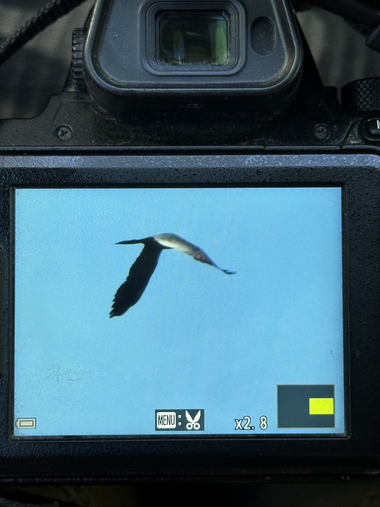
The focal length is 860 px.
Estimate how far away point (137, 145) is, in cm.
16.5
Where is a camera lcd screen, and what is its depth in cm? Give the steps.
Location: (180, 313)
Opposite edges: (15, 313), (342, 313)
Size in the image = 342 - 15 = 327 px
Real size ≈ 6.2 cm
Depth = focal length · real size / size in the image = 860 · 6.2 / 327 = 16.3 cm
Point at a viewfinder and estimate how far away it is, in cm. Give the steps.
Location: (192, 37)
Opposite edges: (156, 37), (227, 38)
Size in the image = √((227 - 156)² + (38 - 37)²) = 71 px
Real size ≈ 1.3 cm
Depth = focal length · real size / size in the image = 860 · 1.3 / 71 = 15.7 cm
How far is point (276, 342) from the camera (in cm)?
16.3
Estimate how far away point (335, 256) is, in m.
0.164
